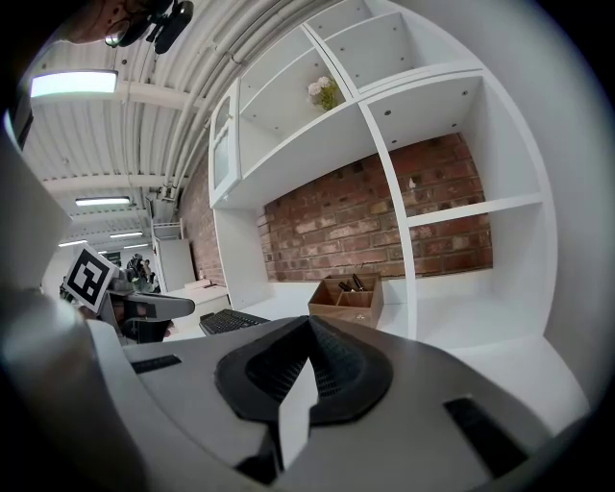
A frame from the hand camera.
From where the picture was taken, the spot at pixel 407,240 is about 21 cm away.
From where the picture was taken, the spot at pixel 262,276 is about 78 cm away.
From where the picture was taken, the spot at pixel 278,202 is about 80 cm away.
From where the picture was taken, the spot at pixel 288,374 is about 8 cm away.
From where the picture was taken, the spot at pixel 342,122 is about 27 cm away.
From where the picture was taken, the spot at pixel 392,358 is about 5 cm away.
